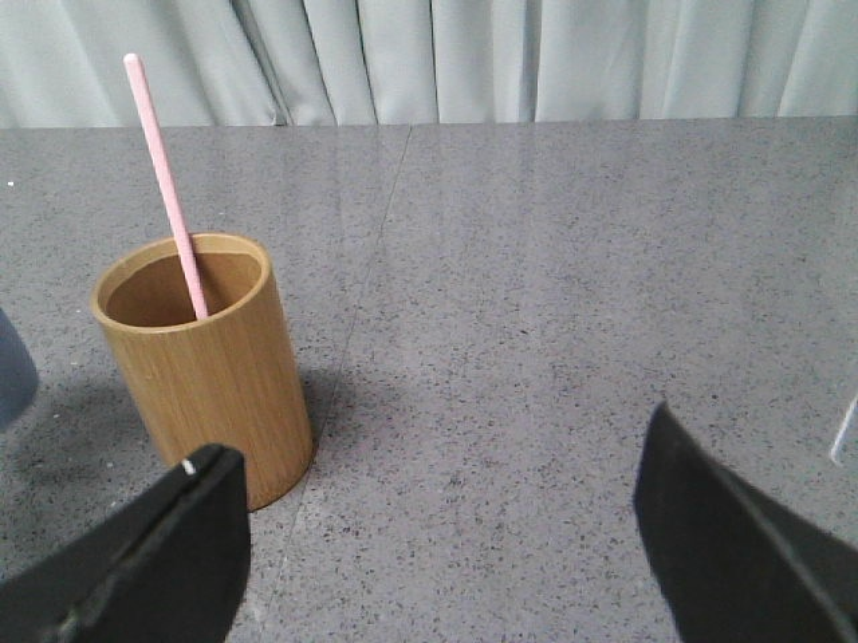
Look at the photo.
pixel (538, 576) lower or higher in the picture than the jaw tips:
lower
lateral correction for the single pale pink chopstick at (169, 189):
left
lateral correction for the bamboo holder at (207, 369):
left
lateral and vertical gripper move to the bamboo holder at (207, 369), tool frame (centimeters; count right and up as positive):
-10.2, -6.0
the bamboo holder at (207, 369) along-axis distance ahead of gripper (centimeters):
17.0
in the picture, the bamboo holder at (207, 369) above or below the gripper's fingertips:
above
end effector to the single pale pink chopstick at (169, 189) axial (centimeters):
22.6
